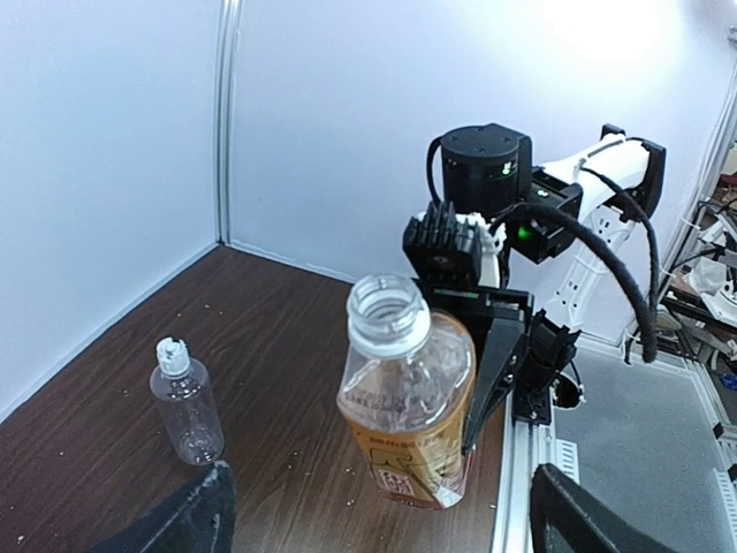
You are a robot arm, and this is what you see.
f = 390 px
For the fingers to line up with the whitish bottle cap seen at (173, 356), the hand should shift 209 mm left.
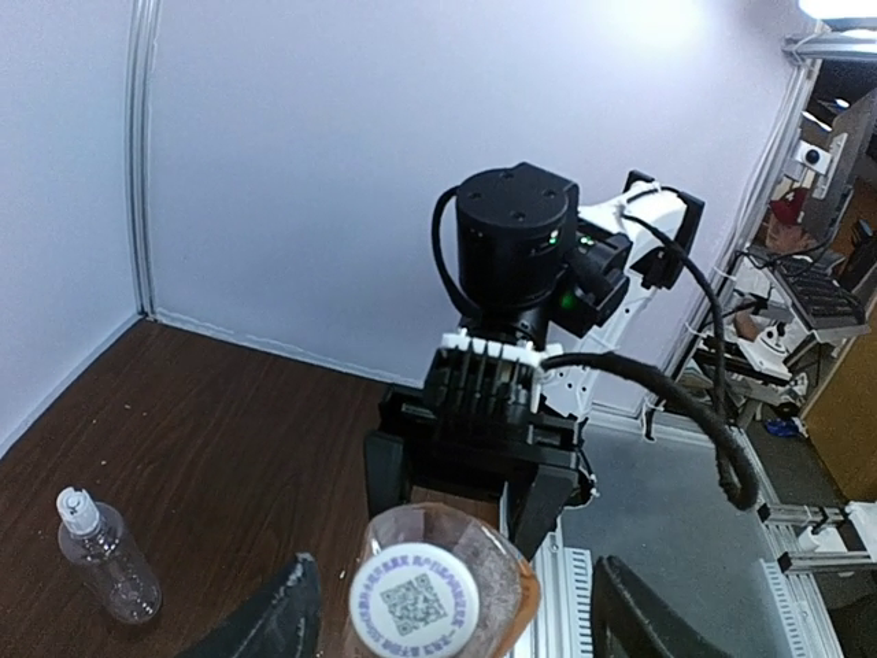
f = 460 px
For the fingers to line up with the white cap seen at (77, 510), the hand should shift 296 mm left.
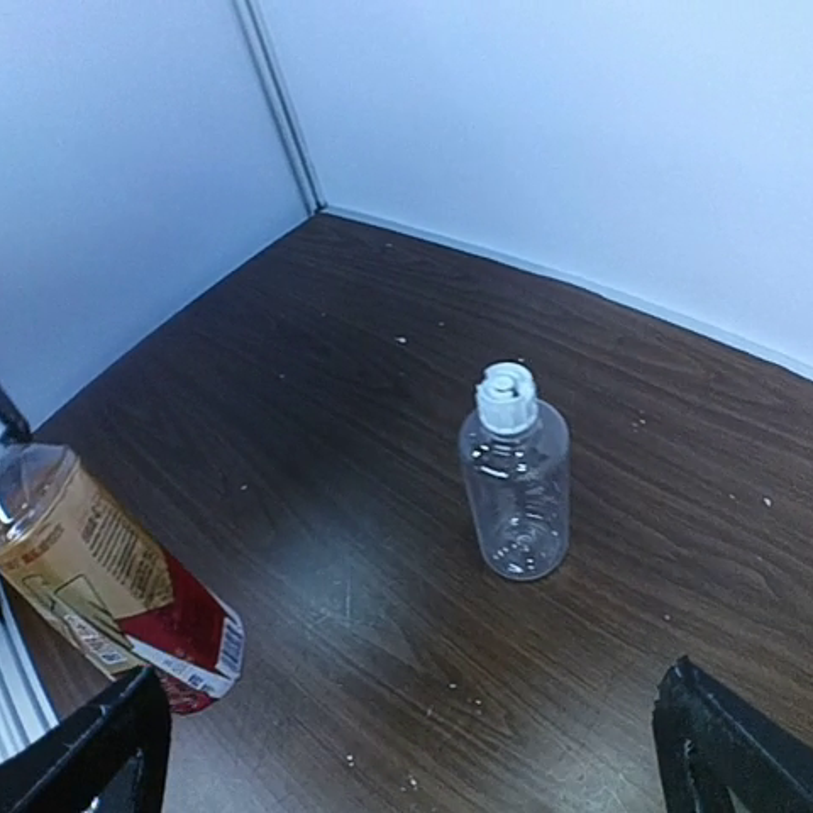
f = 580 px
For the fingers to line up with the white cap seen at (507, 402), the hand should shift 52 mm right.
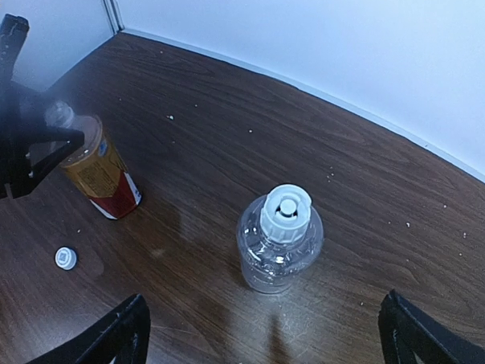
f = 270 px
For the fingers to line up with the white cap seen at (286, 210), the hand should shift 13 mm right.
